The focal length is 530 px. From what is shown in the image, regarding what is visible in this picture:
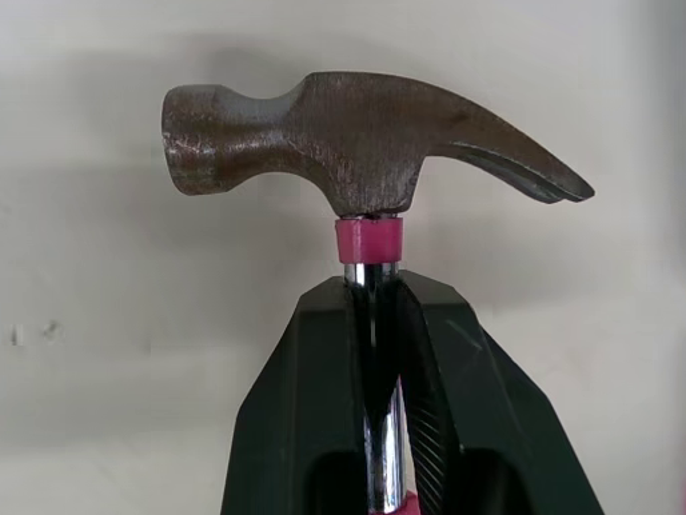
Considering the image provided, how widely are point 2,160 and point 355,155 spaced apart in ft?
0.261

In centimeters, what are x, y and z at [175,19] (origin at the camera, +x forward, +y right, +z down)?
(11.9, -3.9, -5.6)

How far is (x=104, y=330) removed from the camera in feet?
0.372

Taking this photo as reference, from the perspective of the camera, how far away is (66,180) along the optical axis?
4.43 inches

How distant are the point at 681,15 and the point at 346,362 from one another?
5.97 inches

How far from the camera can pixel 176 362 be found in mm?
116

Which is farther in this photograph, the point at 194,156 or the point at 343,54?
the point at 343,54

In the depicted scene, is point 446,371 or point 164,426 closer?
point 446,371

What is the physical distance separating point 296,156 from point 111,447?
7.6cm

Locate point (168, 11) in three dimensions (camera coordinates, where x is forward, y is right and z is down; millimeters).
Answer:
(119, -41, -58)

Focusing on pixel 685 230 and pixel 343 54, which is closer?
pixel 343 54

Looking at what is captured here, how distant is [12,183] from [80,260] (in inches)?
0.88

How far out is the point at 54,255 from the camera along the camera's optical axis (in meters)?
0.112

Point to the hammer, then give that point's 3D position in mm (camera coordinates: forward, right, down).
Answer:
(362, 152), at (89, 3, -18)

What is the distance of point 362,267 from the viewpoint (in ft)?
0.300

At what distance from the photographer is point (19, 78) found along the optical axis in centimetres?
11.1

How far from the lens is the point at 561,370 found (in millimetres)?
137

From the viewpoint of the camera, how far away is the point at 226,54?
120 millimetres
